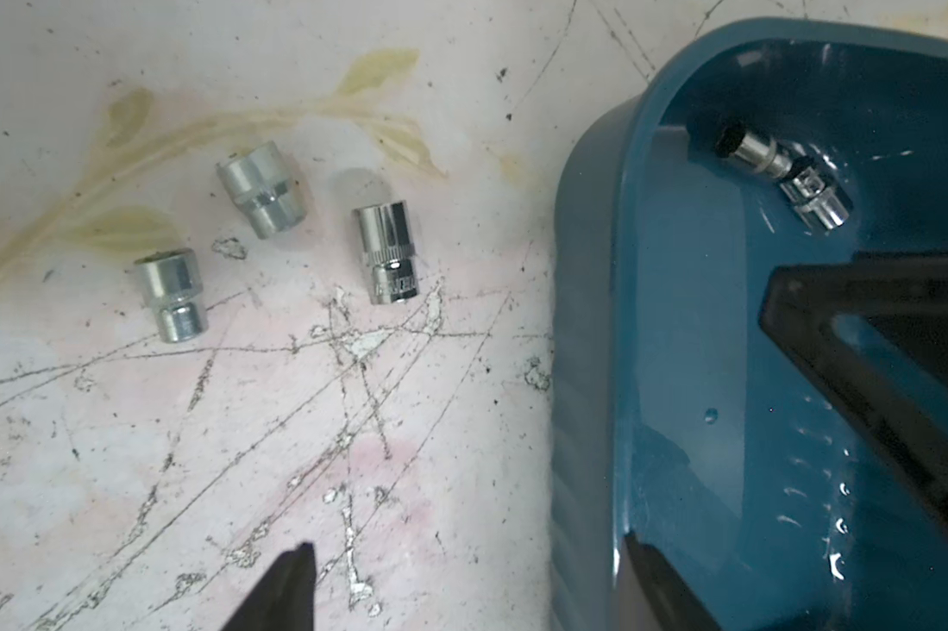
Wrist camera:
the small socket at (166, 273) L/R of the gripper	left
the small socket at (166, 273) forward separation from the jaw tips along the tool axis	3.1 inches
Image-frame vertical shift to point the gripper at the small socket at (166, 273)	up
